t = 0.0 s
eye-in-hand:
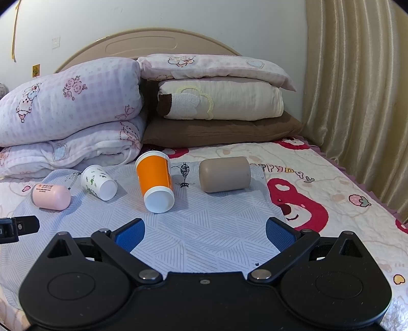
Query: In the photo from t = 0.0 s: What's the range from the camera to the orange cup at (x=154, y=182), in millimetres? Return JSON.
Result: {"answer_mm": 359}
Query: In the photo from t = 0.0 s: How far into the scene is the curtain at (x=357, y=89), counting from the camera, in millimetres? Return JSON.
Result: {"answer_mm": 671}
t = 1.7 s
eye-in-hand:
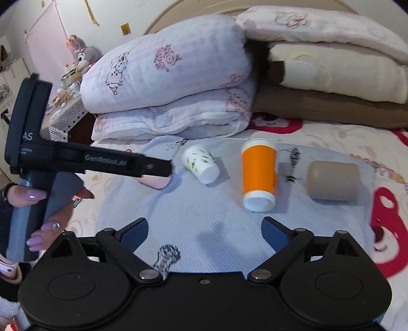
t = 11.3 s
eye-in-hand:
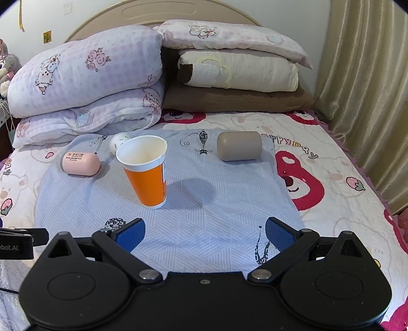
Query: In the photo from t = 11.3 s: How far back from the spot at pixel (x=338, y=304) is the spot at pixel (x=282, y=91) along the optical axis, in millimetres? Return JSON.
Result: {"answer_mm": 659}
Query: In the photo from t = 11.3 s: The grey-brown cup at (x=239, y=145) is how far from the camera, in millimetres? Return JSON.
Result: {"answer_mm": 453}
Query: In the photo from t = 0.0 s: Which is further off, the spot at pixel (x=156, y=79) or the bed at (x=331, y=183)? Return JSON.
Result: {"answer": "spot at pixel (x=156, y=79)"}
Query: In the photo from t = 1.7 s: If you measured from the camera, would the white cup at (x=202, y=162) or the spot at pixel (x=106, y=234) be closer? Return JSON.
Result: {"answer": "spot at pixel (x=106, y=234)"}
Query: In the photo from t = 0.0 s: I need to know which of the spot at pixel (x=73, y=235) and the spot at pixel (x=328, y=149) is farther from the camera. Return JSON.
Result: {"answer": "spot at pixel (x=328, y=149)"}
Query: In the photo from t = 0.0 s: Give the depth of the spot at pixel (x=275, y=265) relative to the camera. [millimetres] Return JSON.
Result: {"answer_mm": 61}
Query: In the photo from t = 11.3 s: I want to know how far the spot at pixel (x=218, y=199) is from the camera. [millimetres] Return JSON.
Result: {"answer_mm": 403}
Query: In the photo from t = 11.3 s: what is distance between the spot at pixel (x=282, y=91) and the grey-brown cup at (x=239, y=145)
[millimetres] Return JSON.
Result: {"answer_mm": 445}
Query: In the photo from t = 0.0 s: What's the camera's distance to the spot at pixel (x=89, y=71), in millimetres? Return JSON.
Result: {"answer_mm": 418}
